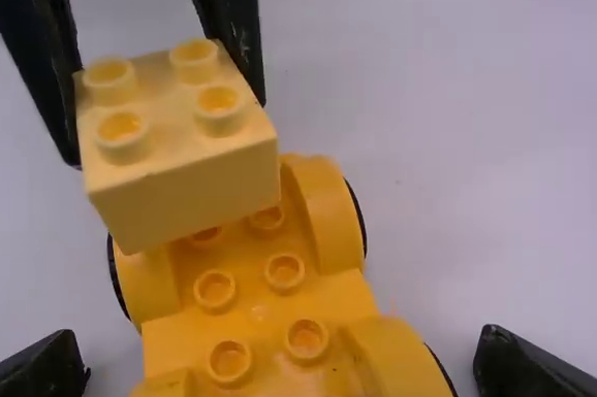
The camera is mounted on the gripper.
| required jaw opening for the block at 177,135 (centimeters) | 3.1 |
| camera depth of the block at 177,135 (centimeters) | 6.9 |
